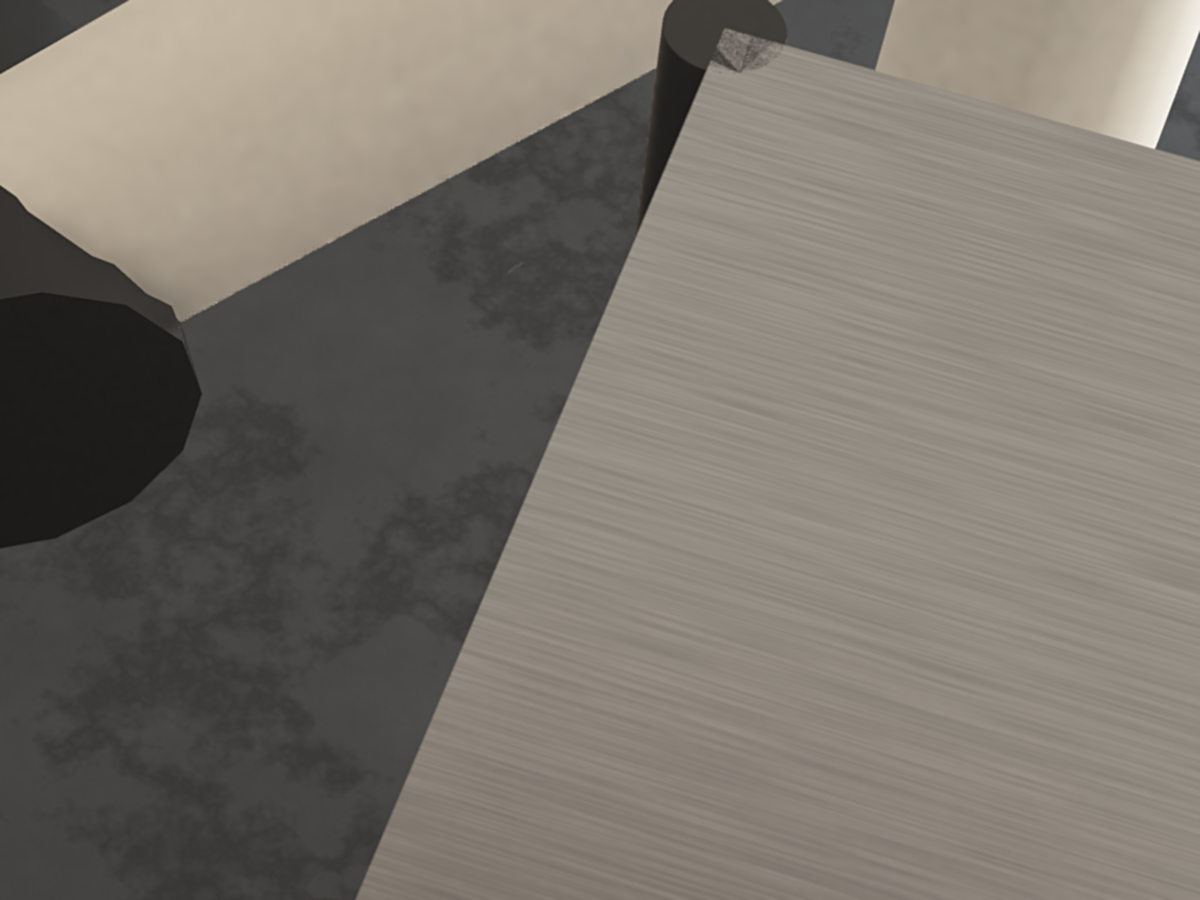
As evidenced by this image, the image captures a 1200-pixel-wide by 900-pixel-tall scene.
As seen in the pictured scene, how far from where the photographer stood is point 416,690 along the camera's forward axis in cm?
135.0

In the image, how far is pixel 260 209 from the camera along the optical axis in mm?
802

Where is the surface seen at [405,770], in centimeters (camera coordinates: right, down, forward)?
(-7.3, 12.1, 132.7)

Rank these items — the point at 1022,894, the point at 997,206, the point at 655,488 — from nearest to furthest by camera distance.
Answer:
the point at 1022,894 < the point at 655,488 < the point at 997,206

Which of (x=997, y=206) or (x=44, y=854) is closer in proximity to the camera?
(x=997, y=206)

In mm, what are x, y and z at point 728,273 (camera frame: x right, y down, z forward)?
(18, -25, 505)

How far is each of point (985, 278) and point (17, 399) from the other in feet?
1.194

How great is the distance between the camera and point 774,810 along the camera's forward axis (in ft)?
1.472

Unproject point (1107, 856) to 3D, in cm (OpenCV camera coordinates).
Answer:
(6.5, 5.2, 44.8)

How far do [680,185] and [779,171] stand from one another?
0.050ft

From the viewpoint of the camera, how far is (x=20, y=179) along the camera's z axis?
2.652ft

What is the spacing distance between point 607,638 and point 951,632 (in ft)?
0.151

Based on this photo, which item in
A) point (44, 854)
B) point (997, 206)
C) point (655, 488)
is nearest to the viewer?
point (655, 488)

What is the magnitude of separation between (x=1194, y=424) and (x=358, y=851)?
0.842 metres

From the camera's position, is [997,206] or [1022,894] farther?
[997,206]

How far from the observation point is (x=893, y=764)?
45.4 cm

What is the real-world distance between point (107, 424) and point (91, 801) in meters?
0.498

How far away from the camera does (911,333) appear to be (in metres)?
0.501

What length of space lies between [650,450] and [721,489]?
11 mm

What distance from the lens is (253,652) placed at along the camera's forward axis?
1.355m

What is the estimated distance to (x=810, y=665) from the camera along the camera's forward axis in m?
0.463

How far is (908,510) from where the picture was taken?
48.1cm

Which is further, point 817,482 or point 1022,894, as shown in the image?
point 817,482
